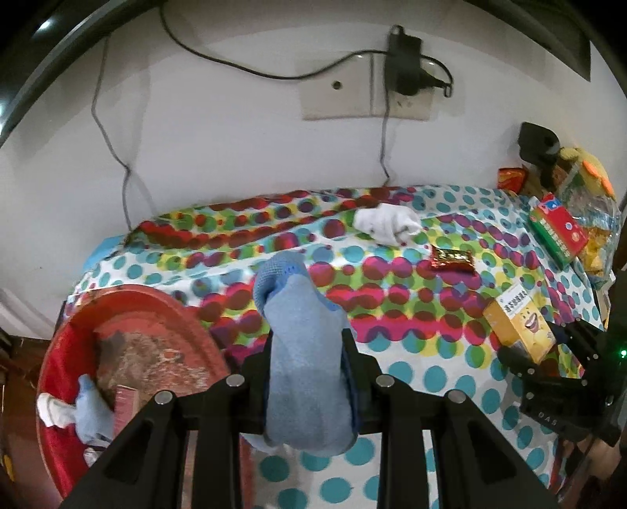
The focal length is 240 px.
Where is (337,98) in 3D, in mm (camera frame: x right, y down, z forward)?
(33, -199, 228)

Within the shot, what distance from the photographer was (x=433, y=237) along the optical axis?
0.896ft

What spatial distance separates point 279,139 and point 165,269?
0.219m

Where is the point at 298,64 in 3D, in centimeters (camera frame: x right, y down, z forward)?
(-1.2, -22.2, 19.1)

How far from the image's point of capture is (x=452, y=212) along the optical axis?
0.299 metres

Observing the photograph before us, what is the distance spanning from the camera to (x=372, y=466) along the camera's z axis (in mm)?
137

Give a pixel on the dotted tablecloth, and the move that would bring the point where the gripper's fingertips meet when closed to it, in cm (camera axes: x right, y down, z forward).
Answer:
[412,376], offset (8.9, 5.7, 4.9)

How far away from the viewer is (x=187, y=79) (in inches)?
7.15

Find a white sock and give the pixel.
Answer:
(51, 407)

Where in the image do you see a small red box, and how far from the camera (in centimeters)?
(125, 399), 14.6 centimeters

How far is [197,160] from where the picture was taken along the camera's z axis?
27.0cm

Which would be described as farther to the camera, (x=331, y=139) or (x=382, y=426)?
(x=331, y=139)

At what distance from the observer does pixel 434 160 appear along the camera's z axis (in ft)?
0.990

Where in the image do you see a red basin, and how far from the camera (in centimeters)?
(156,309), 22.1 centimeters

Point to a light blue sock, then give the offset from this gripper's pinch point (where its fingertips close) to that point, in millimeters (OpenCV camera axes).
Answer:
[306,352], offset (-1, -3, -43)

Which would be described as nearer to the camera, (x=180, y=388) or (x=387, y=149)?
(x=180, y=388)

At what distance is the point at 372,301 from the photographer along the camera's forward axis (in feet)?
0.747

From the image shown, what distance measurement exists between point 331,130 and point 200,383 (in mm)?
315

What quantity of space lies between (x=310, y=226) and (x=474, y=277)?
0.204 meters

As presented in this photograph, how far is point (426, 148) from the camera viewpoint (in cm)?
28.7

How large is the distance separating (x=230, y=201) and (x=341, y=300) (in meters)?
0.218

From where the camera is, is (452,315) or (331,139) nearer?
(452,315)
